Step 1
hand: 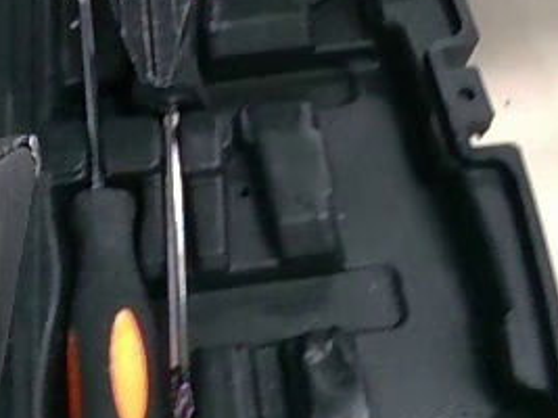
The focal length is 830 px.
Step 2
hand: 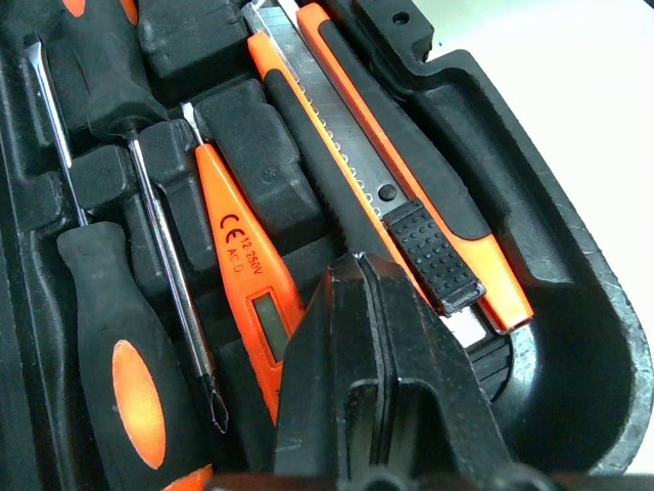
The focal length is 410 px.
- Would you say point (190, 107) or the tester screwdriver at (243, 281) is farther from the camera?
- point (190, 107)
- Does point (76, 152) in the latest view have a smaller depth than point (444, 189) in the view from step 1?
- yep
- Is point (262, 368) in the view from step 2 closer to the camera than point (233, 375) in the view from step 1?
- yep
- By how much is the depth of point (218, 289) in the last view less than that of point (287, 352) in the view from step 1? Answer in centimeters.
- 11.5 centimeters
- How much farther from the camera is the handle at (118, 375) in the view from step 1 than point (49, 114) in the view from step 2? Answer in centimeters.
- 7.7 centimeters
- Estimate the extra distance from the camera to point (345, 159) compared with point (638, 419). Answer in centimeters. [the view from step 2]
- approx. 3.6 centimeters
